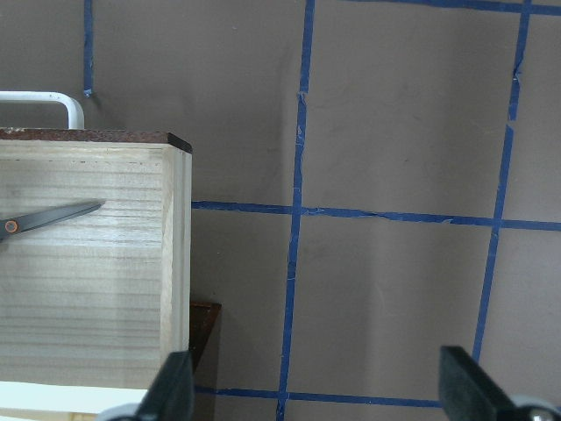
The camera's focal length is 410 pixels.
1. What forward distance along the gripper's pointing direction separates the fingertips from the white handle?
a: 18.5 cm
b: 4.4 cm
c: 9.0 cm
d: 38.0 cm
a
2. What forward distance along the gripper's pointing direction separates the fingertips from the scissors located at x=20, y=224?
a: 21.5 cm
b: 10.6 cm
a
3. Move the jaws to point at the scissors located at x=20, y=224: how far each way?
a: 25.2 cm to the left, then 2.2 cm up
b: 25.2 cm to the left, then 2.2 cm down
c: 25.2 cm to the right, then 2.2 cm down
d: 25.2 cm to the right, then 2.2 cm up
a
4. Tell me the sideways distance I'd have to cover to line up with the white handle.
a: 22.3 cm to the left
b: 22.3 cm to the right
a
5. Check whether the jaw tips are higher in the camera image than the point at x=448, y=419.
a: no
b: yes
b
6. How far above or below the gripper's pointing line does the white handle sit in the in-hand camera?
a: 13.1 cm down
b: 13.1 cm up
b
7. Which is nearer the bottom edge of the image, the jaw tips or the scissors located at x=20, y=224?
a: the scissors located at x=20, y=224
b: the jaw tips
b
